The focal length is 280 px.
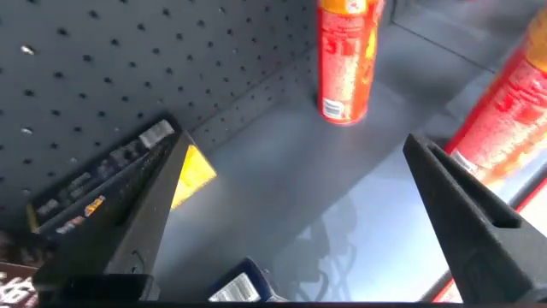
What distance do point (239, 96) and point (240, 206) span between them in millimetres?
137

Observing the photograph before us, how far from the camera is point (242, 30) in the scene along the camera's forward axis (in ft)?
0.979

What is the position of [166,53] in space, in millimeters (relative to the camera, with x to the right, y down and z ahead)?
(-101, -96, 262)

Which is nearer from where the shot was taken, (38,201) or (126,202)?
(126,202)

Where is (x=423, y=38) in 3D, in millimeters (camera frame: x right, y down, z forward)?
(241, -189, 450)

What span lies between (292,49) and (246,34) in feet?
0.260

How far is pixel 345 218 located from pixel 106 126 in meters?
0.267

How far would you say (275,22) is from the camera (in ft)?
1.045

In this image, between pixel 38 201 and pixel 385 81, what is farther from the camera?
pixel 385 81

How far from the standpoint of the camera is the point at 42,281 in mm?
62

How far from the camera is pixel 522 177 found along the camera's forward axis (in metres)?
0.314

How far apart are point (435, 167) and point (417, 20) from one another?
1.582 ft

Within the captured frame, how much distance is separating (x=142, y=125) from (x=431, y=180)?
0.910 feet

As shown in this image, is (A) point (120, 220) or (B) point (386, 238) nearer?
(A) point (120, 220)

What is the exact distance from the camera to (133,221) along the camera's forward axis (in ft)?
0.255

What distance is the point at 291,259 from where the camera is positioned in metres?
0.302

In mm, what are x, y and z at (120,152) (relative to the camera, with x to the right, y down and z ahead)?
(-153, -3, 278)

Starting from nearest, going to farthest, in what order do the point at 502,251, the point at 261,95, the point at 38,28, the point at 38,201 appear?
the point at 502,251 → the point at 38,28 → the point at 38,201 → the point at 261,95

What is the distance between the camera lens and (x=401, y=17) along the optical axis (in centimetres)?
48.7

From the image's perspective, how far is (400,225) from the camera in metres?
0.306

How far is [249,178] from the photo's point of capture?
1.175ft

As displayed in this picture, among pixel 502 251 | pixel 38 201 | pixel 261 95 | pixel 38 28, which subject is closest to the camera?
pixel 502 251

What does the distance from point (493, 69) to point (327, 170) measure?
289 millimetres
